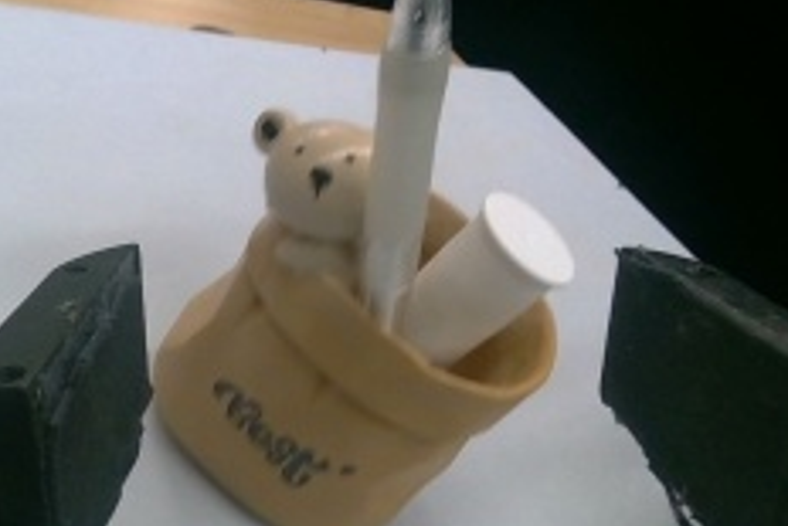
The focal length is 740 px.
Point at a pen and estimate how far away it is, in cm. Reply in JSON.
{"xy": [416, 59], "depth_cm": 11.8}
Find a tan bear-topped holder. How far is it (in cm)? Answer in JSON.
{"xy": [310, 412], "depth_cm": 17.0}
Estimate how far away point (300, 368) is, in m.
0.17
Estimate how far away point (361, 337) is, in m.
0.16
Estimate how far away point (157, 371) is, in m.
0.20
